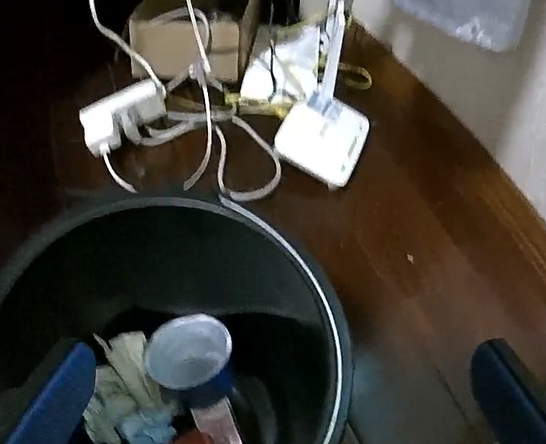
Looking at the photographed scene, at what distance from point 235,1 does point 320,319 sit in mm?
770

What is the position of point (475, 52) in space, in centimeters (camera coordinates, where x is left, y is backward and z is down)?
(-27.4, -53.3, -22.8)

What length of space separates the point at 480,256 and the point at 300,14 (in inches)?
23.22

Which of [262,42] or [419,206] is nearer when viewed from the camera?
[419,206]

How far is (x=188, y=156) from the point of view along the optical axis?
657mm

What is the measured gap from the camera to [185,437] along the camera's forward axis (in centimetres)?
36.8

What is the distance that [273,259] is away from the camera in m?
0.30

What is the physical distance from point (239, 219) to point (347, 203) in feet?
1.12

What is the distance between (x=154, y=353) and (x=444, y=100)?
1.772 ft

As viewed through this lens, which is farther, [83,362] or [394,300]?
[394,300]

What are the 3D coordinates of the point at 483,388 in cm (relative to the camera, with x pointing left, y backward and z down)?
(-5.2, -9.7, 4.2)

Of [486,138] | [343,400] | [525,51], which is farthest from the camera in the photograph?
[486,138]

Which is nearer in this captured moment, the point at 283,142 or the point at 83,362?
the point at 83,362

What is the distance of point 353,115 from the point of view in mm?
672

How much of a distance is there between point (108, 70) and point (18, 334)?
2.073 ft

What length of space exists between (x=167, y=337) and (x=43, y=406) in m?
0.34

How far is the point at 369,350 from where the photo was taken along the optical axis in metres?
0.50

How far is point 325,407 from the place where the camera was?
23.1 centimetres

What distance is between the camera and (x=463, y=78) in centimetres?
57.8

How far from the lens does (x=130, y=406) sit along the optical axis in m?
0.39

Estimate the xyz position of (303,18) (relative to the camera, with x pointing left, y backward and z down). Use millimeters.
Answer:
(-60, -848, -414)

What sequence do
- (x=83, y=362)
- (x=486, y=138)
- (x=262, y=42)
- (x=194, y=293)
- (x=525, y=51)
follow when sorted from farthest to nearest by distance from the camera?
(x=262, y=42) > (x=486, y=138) > (x=525, y=51) > (x=194, y=293) > (x=83, y=362)

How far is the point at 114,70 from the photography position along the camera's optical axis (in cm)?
77.5
